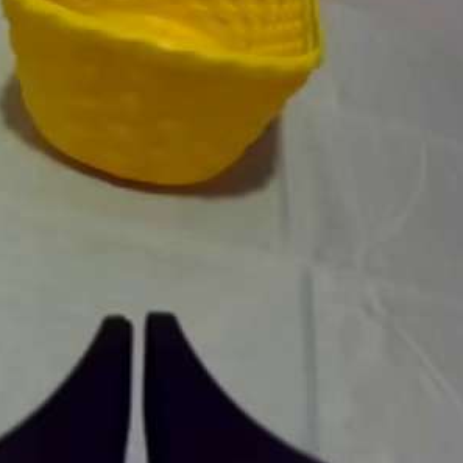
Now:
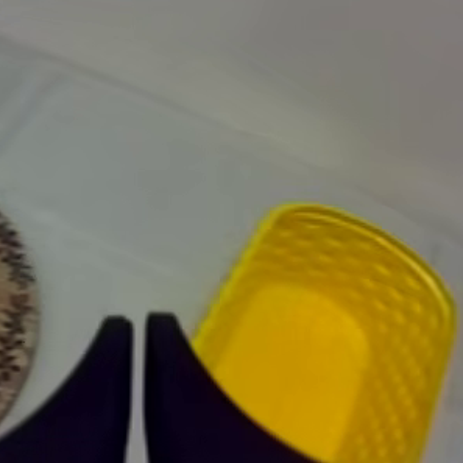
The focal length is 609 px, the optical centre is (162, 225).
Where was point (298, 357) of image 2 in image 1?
hidden
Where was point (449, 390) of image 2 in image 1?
[340, 95]
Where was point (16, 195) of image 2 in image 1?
out of view
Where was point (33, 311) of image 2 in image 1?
out of view
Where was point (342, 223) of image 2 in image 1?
out of view
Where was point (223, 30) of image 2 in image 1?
out of view
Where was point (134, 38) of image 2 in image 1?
out of view
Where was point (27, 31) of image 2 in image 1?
out of view
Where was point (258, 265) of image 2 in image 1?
out of view
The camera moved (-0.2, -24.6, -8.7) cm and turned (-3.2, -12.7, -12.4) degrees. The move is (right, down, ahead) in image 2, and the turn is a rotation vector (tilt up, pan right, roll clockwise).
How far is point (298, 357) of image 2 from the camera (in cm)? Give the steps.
In image 1: hidden, so can't triangulate
Estimated depth ≈ 51.4 cm
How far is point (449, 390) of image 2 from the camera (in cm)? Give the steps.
In image 1: (340, 95)
Lens distortion: too large to triangulate
Estimated depth ≈ 51.8 cm
